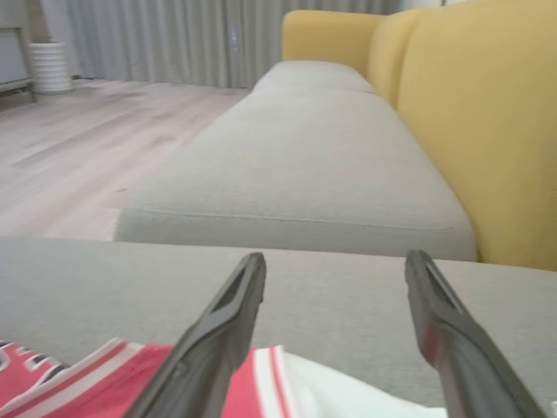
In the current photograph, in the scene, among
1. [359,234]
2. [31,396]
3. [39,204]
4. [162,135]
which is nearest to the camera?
[31,396]

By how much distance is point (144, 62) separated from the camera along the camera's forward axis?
3600 millimetres

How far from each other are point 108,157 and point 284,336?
1.696 metres

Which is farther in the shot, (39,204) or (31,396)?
(39,204)

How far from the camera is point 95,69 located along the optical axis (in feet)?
12.105

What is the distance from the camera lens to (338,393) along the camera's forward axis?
187 millimetres

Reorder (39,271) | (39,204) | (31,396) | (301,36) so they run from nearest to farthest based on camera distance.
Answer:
(31,396)
(39,271)
(39,204)
(301,36)

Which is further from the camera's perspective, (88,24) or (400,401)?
(88,24)

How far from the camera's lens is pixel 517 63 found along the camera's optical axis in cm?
50.3

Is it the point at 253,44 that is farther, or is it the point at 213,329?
the point at 253,44

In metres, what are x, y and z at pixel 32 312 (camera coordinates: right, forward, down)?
(-0.177, 0.275, 0.076)

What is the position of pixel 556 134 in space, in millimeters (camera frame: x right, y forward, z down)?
(348, 404, -95)

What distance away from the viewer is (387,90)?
4.963ft

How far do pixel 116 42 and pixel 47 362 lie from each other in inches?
155.23

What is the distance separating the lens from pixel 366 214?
0.508 meters

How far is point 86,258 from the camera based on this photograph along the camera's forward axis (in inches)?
13.81

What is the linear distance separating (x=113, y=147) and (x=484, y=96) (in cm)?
171.5

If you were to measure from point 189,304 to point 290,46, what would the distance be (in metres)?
2.700

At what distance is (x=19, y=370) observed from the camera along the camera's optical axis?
0.651 ft

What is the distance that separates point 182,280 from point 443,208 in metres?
0.404

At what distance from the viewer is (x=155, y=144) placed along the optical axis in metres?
1.924

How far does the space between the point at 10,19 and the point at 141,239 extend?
320.4 centimetres

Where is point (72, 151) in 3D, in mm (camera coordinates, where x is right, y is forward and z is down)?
(-951, 1812, -263)
